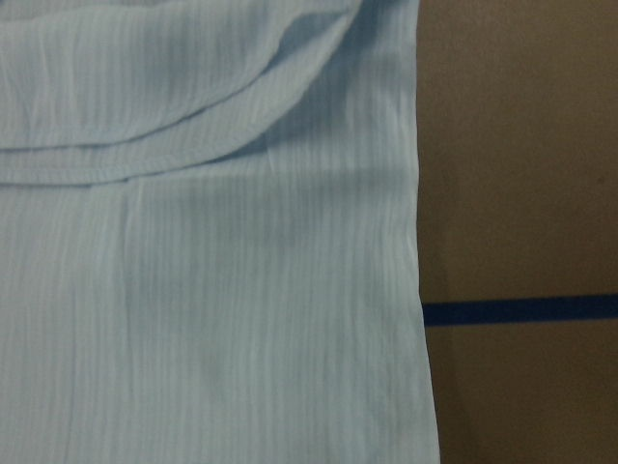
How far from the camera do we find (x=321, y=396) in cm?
18.7

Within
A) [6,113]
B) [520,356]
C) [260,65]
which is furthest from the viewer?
[6,113]

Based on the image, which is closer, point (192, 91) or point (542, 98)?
point (542, 98)

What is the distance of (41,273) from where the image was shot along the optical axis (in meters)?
0.22

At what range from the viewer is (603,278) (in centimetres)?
18.0

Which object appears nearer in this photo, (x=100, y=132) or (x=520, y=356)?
(x=520, y=356)

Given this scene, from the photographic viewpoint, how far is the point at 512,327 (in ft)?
0.61

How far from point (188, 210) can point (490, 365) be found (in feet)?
0.49

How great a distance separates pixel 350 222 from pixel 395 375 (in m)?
0.07

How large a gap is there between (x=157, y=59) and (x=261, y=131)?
0.07 meters

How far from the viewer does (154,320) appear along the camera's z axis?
0.679 feet

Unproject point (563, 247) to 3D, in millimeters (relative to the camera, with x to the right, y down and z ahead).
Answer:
(104, 7, 184)

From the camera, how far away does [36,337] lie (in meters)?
0.22

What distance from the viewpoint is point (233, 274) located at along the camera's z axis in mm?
202

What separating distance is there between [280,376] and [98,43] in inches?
7.38

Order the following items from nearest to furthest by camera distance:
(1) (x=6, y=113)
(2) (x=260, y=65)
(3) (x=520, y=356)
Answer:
(3) (x=520, y=356) → (2) (x=260, y=65) → (1) (x=6, y=113)

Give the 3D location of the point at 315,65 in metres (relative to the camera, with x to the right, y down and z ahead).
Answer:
(0.002, -0.075, 0.202)

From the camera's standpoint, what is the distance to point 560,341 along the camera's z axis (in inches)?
7.12

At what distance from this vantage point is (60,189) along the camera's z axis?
0.734ft

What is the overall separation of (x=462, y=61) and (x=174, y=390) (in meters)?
0.20

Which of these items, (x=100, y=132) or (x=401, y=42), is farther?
(x=100, y=132)

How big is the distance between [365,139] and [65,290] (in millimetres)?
160

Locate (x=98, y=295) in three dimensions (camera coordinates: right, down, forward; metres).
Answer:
(-0.101, 0.031, 0.212)
